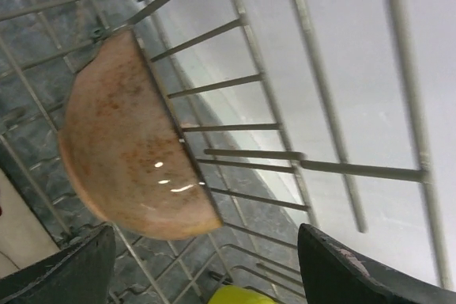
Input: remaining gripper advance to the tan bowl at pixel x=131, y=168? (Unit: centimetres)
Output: 2.8
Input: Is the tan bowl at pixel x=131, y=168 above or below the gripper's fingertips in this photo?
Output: above
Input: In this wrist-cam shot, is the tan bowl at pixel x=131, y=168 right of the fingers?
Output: no
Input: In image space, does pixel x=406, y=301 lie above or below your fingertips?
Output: below
